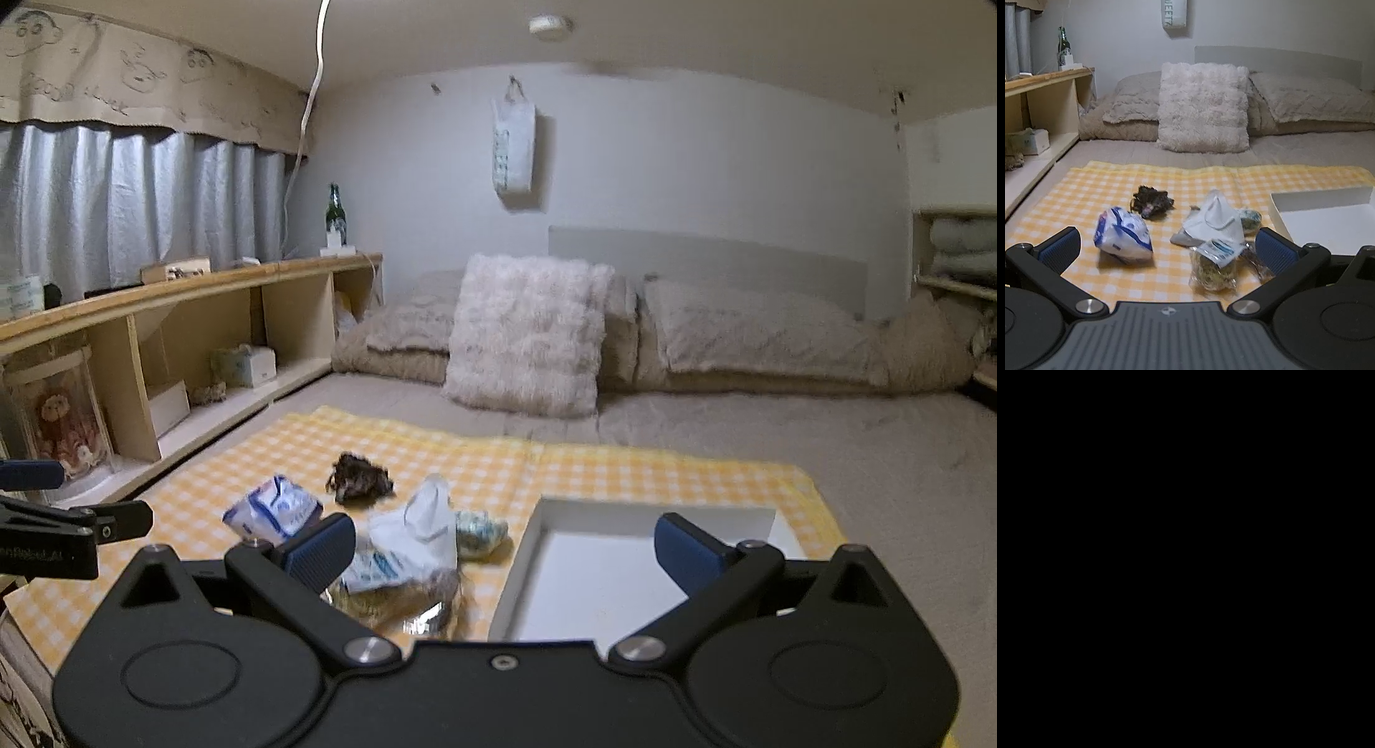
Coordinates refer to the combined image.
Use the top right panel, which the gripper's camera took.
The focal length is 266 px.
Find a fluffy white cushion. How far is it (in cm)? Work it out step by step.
Location: (1203, 107)
Edge pixels: (1158, 108), (1247, 108)
Span in pixels = 1247 - 1158 = 89 px
Actual span ≈ 34.9 cm
Depth = focal length * actual span / span in pixels = 266 * 34.9 / 89 = 104.3 cm
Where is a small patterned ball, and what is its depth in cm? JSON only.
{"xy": [1250, 219], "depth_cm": 50.6}
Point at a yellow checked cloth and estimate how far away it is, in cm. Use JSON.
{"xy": [1083, 192], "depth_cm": 68.9}
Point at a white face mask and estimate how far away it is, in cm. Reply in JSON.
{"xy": [1216, 219], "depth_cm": 52.7}
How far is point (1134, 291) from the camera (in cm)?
37.3
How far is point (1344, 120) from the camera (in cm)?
109.3
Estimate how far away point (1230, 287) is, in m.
0.372
